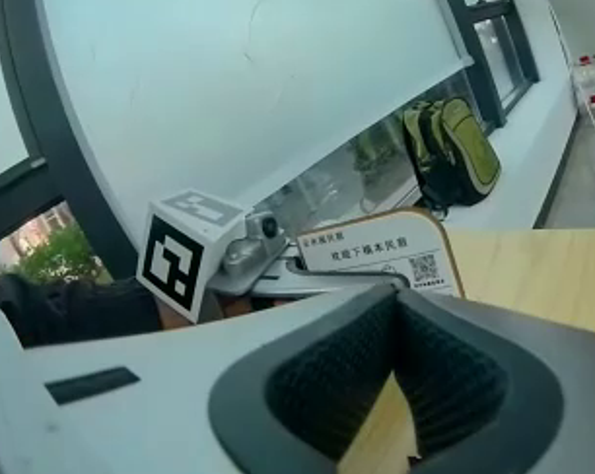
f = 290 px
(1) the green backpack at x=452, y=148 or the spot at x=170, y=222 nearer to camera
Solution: The spot at x=170, y=222 is closer.
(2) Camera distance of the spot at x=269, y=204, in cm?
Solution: Maybe 97.8 centimetres.
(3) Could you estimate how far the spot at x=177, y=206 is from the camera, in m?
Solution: Depth: 0.228 metres.
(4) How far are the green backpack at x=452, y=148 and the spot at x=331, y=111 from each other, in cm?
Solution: Around 42.5 centimetres, point to point.
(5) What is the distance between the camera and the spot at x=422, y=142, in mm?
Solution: Looks like 905 millimetres.
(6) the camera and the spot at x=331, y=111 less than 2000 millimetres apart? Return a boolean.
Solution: True
